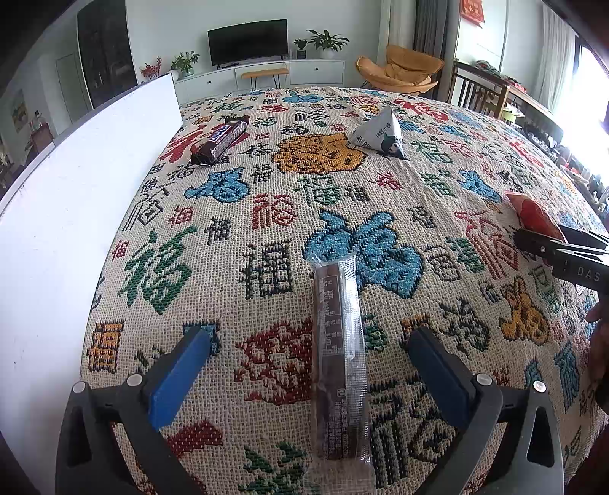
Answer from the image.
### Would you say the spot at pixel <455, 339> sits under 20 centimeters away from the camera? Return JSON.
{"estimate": true}

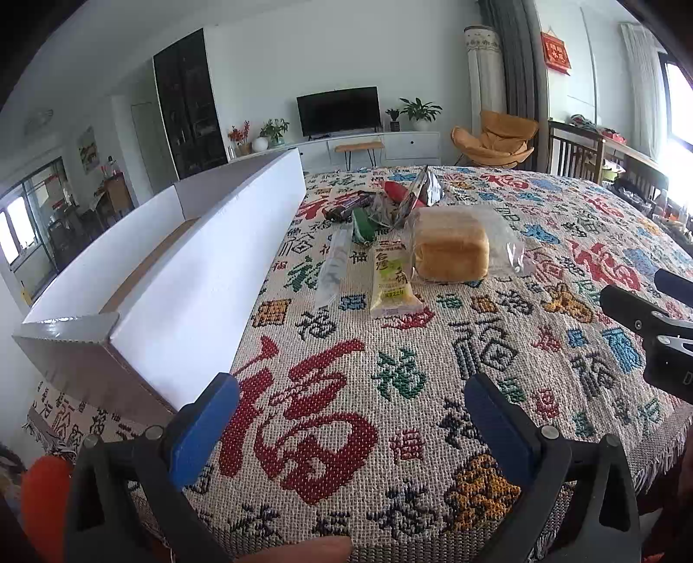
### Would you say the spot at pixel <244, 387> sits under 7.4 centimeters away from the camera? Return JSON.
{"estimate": false}

